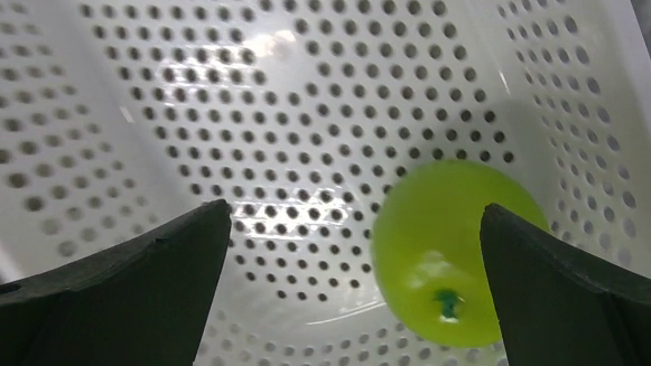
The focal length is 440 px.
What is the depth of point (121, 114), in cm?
23.7
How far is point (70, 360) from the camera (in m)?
0.073
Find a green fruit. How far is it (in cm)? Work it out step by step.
Location: (431, 280)
Endpoints: (416, 332), (485, 166)
Apparent size = √((485 − 416)² + (332 − 166)²) = 180 px
True size ≈ 7.7 cm
Distance from the camera = focal length × true size / apparent size = 440 × 7.7 / 180 = 18.8 cm
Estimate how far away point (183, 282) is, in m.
0.115
